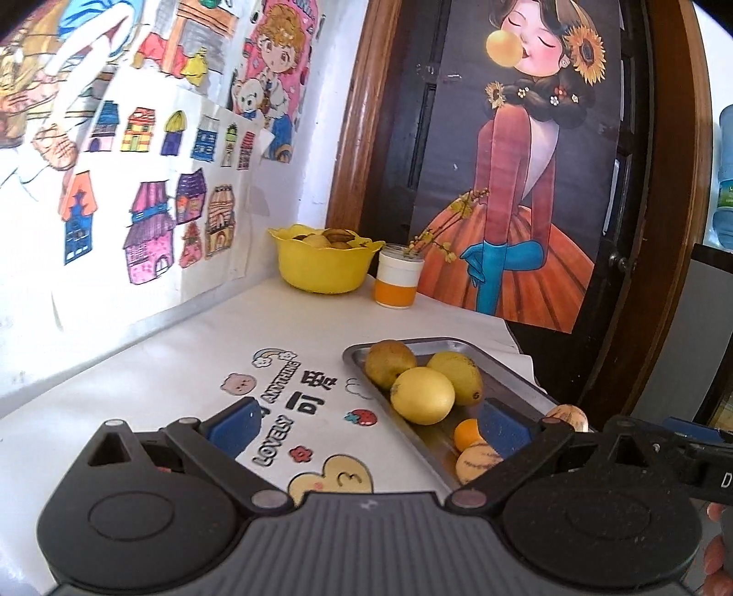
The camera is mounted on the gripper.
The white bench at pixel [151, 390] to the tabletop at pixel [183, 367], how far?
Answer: 52 millimetres
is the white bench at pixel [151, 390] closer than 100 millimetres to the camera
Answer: no
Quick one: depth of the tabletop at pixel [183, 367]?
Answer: 309 millimetres
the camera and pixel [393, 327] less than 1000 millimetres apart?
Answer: yes
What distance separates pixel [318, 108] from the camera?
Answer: 636 millimetres
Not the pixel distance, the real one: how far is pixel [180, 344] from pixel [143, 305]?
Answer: 64 millimetres
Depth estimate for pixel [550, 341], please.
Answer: 971 millimetres
